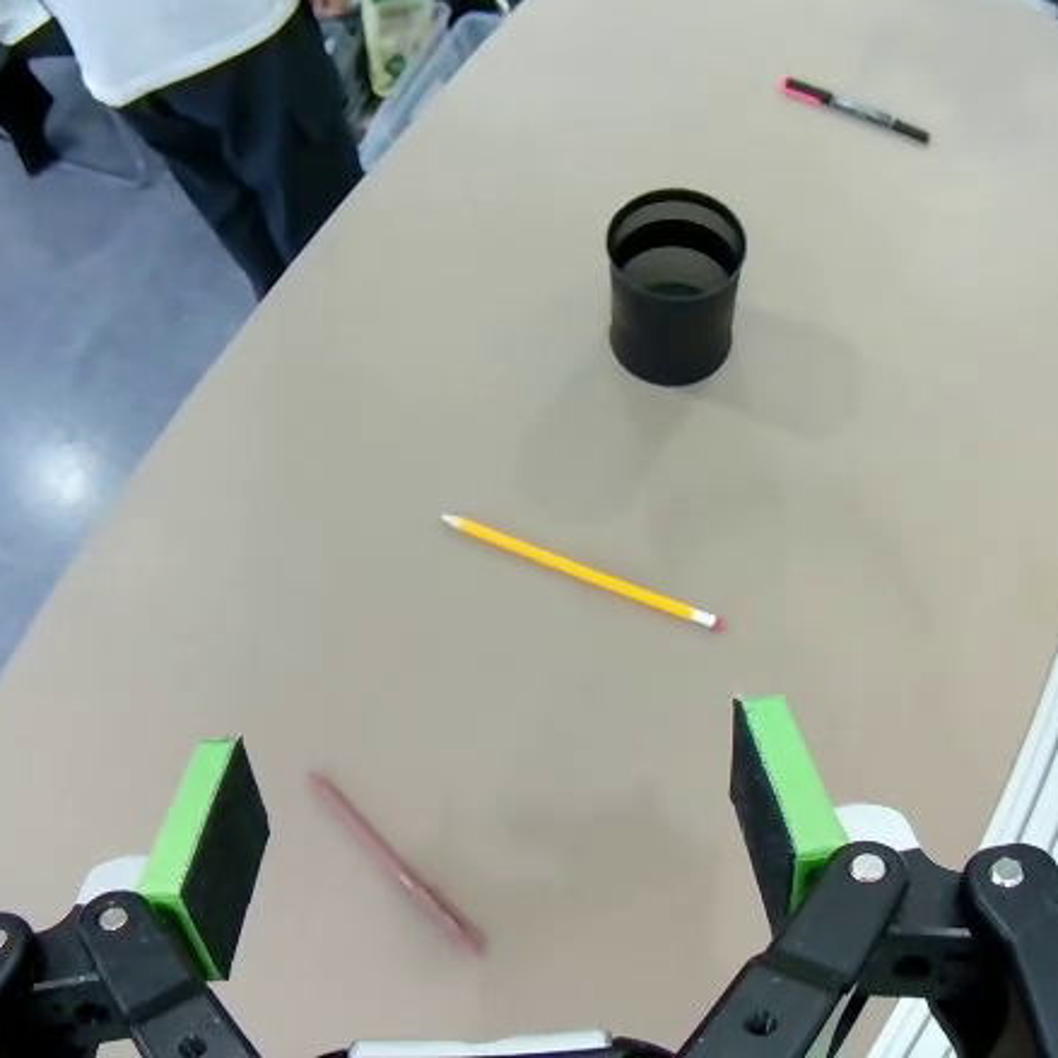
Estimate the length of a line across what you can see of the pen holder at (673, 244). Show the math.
Physical span ≈ 7.1 cm
Edge pixels: (613, 287), (736, 287)
Span in the image = 736 - 613 = 123 px
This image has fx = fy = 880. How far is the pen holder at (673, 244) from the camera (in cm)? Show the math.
Depth = focal length · physical span / span in the image = 880 · 7.1 / 123 = 50.8 cm
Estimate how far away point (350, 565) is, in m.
0.550
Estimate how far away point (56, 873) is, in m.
0.500
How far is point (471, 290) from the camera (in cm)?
61.4
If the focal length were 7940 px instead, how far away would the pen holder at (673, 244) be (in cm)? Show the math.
Depth = focal length · physical span / span in the image = 7940 · 7.1 / 123 = 458.3 cm
